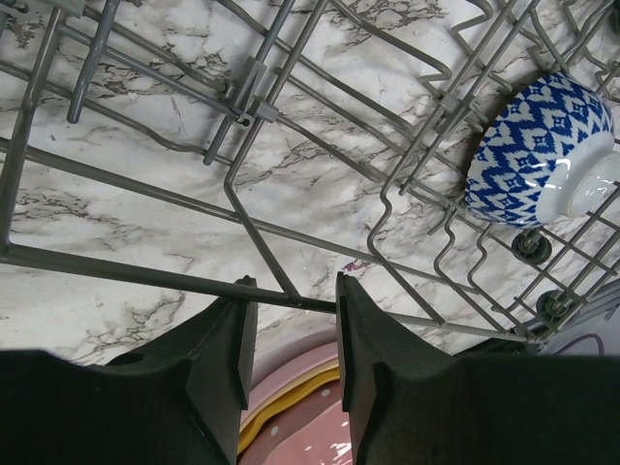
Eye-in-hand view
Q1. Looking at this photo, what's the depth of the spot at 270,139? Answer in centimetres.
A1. 19.7 centimetres

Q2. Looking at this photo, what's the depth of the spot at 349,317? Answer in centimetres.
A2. 10.3 centimetres

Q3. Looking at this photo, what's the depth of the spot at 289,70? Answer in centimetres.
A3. 18.0 centimetres

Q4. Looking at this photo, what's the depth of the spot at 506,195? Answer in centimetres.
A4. 25.8 centimetres

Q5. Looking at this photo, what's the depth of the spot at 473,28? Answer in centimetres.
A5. 21.5 centimetres

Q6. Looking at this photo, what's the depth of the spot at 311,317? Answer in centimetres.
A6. 30.0 centimetres

